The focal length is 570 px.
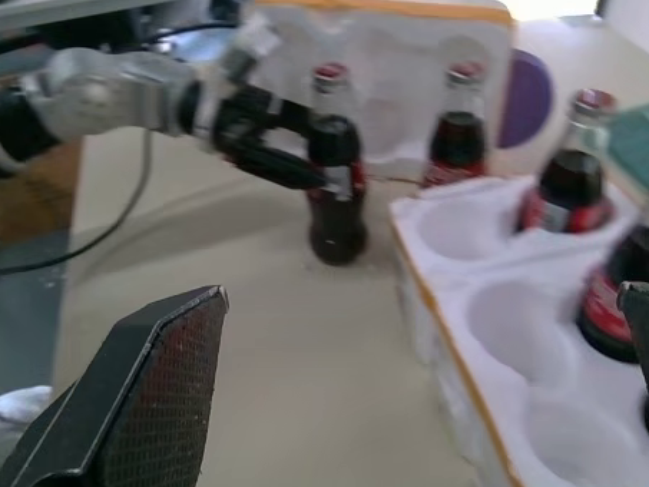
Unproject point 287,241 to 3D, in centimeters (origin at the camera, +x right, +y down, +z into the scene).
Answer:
(-3.5, -0.2, 54.3)

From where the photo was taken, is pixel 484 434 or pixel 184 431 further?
pixel 484 434

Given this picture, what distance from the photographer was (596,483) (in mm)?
262

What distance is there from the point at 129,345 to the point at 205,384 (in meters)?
0.021

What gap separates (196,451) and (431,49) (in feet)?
1.585

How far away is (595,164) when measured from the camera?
0.378 meters

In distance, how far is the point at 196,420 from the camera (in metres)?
0.085

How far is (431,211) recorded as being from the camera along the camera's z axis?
423mm

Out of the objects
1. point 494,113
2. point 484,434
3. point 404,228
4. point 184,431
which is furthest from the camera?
point 494,113

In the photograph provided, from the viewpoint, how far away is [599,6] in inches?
43.15

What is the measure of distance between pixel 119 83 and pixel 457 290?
29.8cm

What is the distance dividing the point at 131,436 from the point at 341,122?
0.399m

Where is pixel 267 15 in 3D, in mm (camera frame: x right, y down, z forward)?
(-51, -206, 519)

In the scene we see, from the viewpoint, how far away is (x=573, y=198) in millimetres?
382

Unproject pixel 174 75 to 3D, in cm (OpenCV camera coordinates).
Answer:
(-11.8, -13.2, 45.2)

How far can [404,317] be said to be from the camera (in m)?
0.447

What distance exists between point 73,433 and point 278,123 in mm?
413

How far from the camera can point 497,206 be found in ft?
1.413

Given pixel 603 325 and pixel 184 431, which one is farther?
pixel 603 325

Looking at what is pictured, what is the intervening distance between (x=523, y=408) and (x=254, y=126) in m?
0.281

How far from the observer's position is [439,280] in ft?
1.213

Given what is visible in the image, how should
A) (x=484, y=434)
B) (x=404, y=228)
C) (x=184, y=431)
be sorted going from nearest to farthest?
(x=184, y=431), (x=484, y=434), (x=404, y=228)
